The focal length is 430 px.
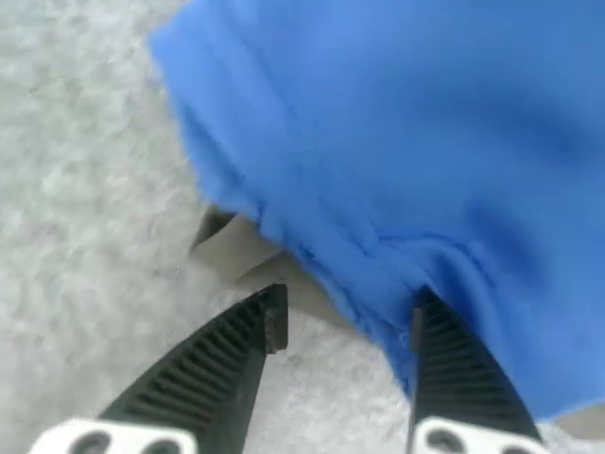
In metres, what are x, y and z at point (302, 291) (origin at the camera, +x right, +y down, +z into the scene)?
(-0.003, 0.024, 0.157)

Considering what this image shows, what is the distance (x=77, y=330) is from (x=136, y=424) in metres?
0.099

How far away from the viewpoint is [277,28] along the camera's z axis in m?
0.123

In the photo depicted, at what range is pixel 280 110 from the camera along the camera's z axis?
0.424 ft

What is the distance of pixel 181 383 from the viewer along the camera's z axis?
0.296 feet

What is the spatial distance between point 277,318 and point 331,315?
0.042 m

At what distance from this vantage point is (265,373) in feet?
0.556

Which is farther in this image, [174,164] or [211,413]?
[174,164]

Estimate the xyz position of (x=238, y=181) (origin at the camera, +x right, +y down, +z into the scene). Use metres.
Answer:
(-0.022, -0.014, 0.127)

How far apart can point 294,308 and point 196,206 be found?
0.171 feet

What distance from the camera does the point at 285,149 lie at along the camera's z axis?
4.96 inches

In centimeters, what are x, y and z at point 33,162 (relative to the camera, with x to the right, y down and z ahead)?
(-9.0, -2.1, 13.9)

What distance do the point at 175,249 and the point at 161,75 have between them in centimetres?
5.8

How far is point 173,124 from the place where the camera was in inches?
5.32

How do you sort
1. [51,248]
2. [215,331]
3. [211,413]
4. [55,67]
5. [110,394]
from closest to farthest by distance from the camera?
[211,413], [215,331], [55,67], [51,248], [110,394]

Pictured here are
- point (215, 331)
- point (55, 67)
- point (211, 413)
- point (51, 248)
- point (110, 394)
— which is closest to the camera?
point (211, 413)

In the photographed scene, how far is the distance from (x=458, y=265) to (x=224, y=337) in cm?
7.1

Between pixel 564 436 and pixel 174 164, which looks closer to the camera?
pixel 174 164

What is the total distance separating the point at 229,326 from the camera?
0.111 metres

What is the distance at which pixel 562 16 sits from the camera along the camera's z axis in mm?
121

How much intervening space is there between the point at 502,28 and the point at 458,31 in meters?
0.012

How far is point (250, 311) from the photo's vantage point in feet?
0.391
